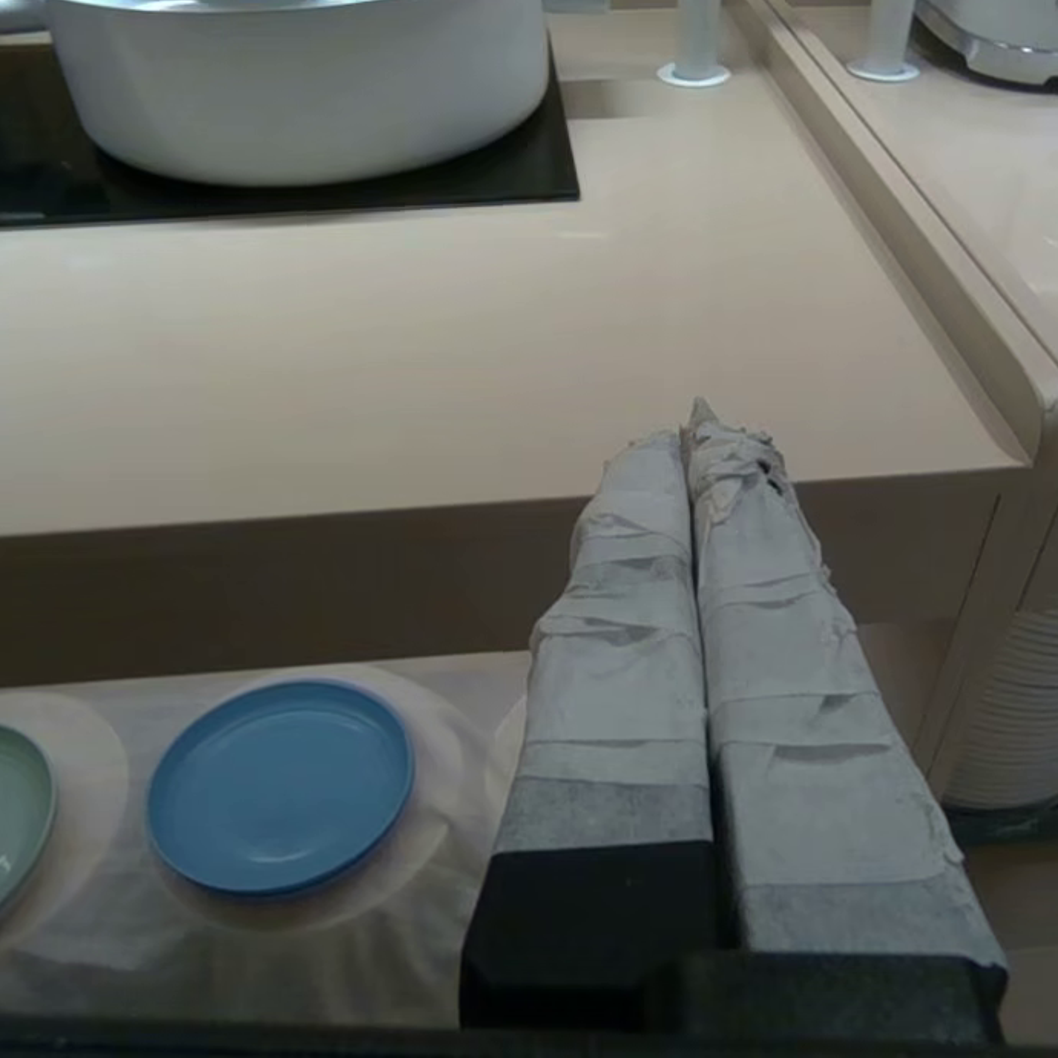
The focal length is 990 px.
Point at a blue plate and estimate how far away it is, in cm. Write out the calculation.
Pixel: (284, 776)
Edge pixels: (151, 832), (410, 746)
Size in pixels = √((410 - 151)² + (832 - 746)²) = 273 px
Physical size ≈ 19.0 cm
Depth = focal length × physical size / size in pixels = 990 × 19.0 / 273 = 68.9 cm
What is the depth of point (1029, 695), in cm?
68.8
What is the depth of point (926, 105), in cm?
69.9
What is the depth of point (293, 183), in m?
0.57
